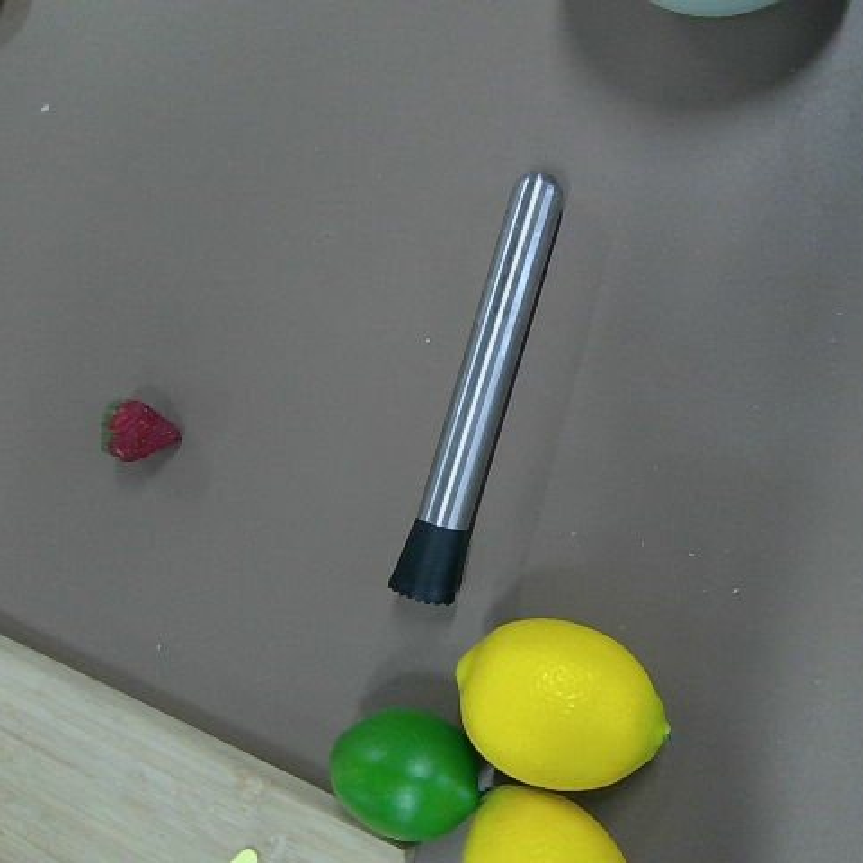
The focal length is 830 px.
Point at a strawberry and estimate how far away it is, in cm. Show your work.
Location: (135, 430)
Opposite edges: (141, 401), (141, 457)
Apparent span = 457 - 401 = 56 px
Real span ≈ 2.9 cm
Distance from the camera = focal length · real span / apparent span = 830 · 2.9 / 56 = 43.0 cm
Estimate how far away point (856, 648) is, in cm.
35.7
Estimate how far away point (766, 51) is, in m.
0.385
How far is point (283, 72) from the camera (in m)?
0.446
